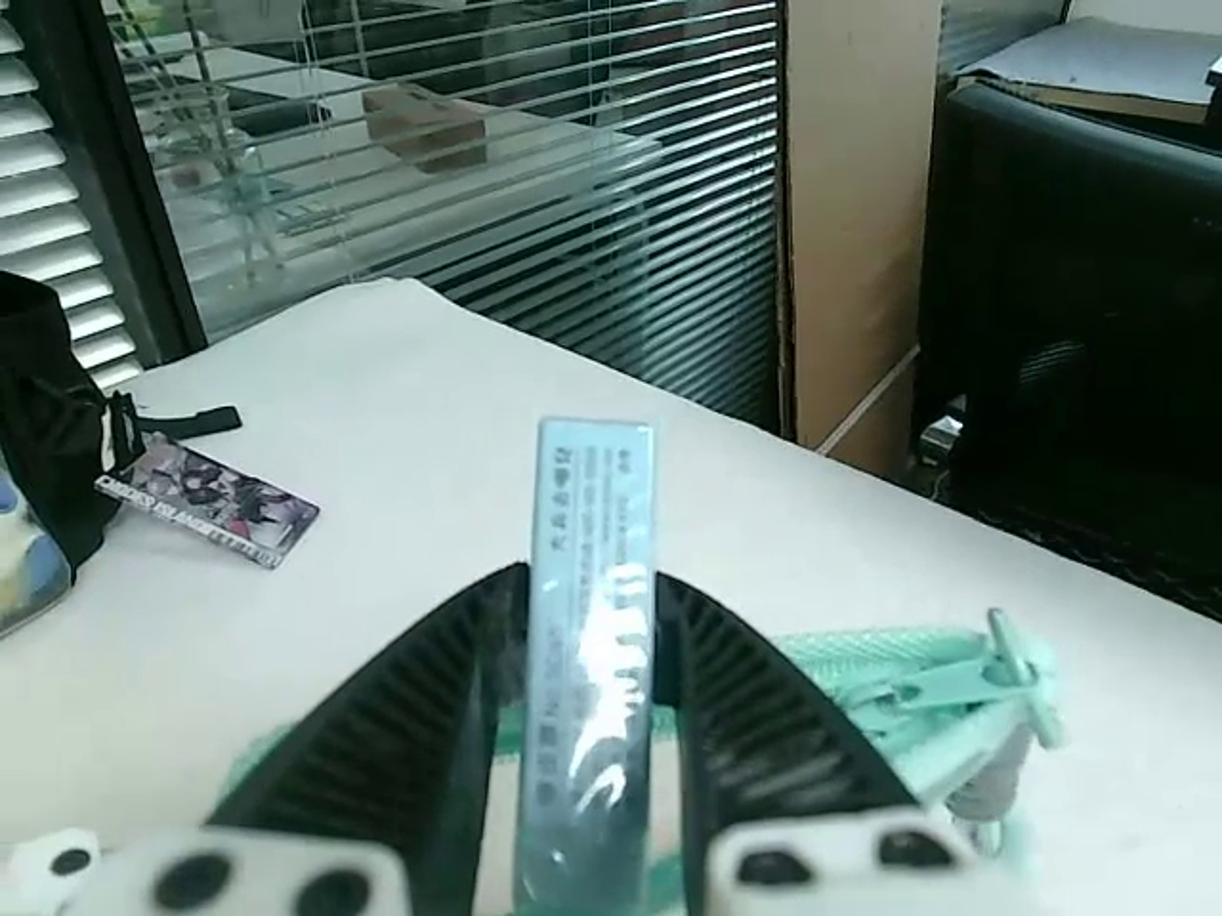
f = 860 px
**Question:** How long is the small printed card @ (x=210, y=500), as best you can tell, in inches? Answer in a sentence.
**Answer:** It comes to about 3.6 inches.

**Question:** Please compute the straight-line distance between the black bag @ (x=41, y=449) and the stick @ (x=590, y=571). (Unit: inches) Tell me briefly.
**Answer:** Straight line: 15.0 inches.

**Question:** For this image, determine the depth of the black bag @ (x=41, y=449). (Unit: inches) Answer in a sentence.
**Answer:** Its depth is about 15.7 inches.

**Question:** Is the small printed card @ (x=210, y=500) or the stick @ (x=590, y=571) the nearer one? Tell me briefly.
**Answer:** Going with the stick.

